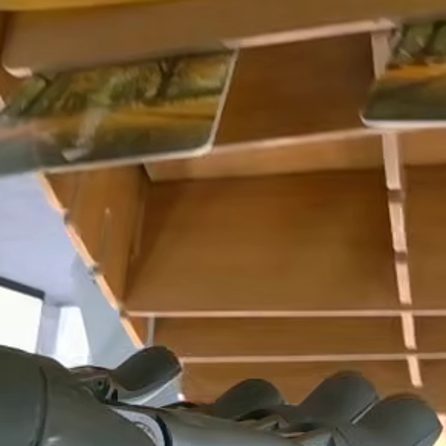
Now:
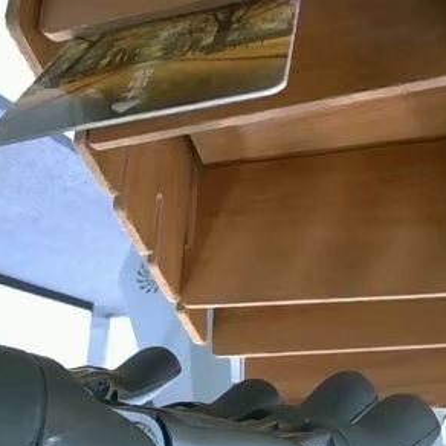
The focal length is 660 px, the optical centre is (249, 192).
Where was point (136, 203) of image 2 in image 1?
[85, 218]
